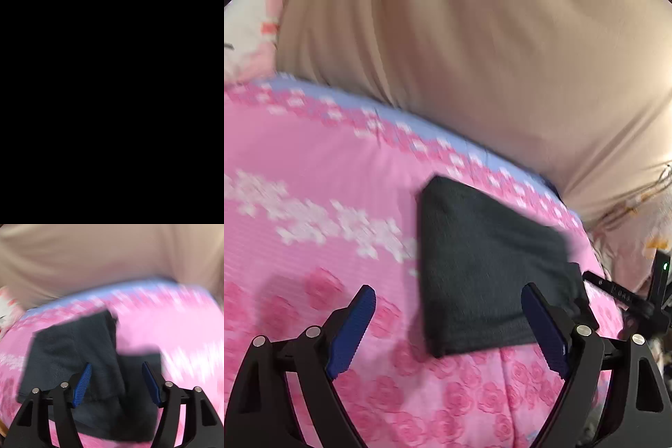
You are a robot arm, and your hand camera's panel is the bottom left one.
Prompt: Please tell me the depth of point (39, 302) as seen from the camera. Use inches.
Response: About 21.7 in.

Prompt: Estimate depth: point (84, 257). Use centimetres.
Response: About 30.8 cm.

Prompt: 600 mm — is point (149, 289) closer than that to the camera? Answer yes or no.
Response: Yes.

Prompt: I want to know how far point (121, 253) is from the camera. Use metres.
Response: About 0.299 m.

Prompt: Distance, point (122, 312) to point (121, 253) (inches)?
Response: About 8.9 in.

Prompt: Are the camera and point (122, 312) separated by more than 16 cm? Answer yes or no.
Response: Yes.

